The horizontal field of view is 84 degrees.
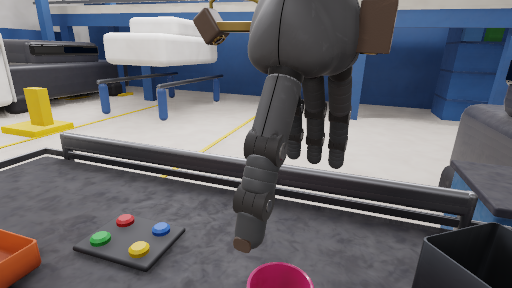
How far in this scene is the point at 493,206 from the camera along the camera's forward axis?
3.531 feet

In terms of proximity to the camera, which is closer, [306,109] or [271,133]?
[271,133]

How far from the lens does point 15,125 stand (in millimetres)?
4261

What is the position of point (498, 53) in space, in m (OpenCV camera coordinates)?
(4.517, -1.686, 5.291)

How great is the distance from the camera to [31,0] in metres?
7.823

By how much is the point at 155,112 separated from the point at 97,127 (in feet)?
4.434

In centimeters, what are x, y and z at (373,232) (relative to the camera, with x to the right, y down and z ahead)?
(25.7, 19.4, 62.2)

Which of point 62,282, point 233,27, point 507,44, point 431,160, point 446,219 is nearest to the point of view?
point 233,27

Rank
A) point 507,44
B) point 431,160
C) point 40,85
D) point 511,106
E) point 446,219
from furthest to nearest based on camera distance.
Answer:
1. point 40,85
2. point 507,44
3. point 431,160
4. point 511,106
5. point 446,219

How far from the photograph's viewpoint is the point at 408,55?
682.5 cm

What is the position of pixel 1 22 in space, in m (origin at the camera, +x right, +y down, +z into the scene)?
(-6.474, -3.091, 7.226)

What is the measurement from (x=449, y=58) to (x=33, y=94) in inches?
295.77

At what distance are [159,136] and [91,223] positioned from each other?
3814 mm

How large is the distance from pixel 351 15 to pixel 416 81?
25.974 feet

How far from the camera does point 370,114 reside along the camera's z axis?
6.229 meters

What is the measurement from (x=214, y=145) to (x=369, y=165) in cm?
202.2

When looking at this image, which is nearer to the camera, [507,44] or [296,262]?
[296,262]

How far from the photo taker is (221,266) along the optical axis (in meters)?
0.512

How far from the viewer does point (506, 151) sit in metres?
1.795

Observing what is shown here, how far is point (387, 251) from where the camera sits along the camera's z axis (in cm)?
56.4

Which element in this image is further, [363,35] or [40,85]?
[40,85]

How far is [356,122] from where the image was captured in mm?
5476

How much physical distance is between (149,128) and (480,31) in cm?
611.1
